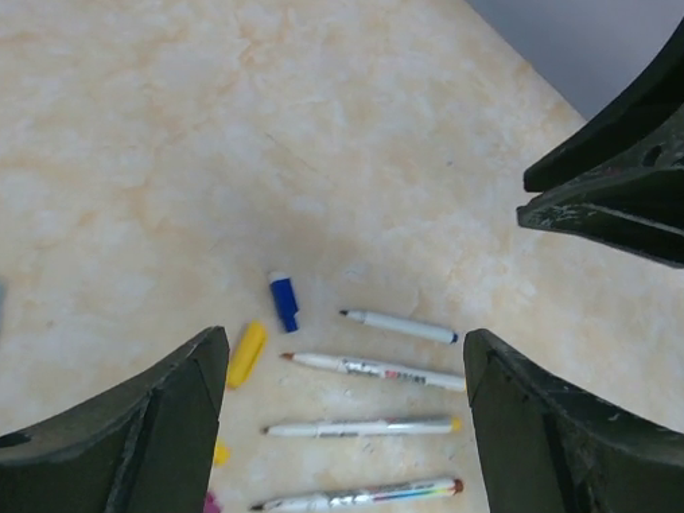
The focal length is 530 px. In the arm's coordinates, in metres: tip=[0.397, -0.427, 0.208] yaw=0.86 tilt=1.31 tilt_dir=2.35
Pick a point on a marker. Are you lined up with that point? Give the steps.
Marker: pixel (443, 486)
Spot straight below the gripper: (255, 431)
Offset right in the picture ≈ 0.120 m
Offset up in the picture ≈ -0.029 m
Picture right, in the arm's axes = (cos(yaw), sin(yaw)) = (cos(0.86), sin(0.86)) = (0.652, 0.758)
Picture up, in the arm's axes = (-sin(yaw), cos(yaw)) = (-0.758, 0.652)
Move = offset right · picture right + offset up · picture up = 0.120 · (0.652, 0.758) + (-0.029) · (-0.758, 0.652) = (0.100, 0.072) m
Goal = tip + move = (0.397, -0.427) + (0.100, 0.072) = (0.497, -0.355) m
Distance to move = √(0.100² + 0.072²) = 0.123 m
Lined up (within 0.02 m)? 0.123 ≥ 0.02, so no
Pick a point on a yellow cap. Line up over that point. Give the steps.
Yellow cap: pixel (252, 342)
Spot straight below the gripper: (255, 431)
Offset right in the picture ≈ -0.008 m
Offset up in the picture ≈ 0.050 m
Picture right, in the arm's axes = (cos(yaw), sin(yaw)) = (cos(0.86), sin(0.86)) = (0.652, 0.758)
Picture up, in the arm's axes = (-sin(yaw), cos(yaw)) = (-0.758, 0.652)
Move = offset right · picture right + offset up · picture up = -0.008 · (0.652, 0.758) + 0.050 · (-0.758, 0.652) = (-0.043, 0.027) m
Goal = tip + move = (0.397, -0.427) + (-0.043, 0.027) = (0.354, -0.400) m
Distance to move = √((-0.043)² + 0.027²) = 0.051 m
Lined up already (within 0.02 m)? 0.051 ≥ 0.02, so no
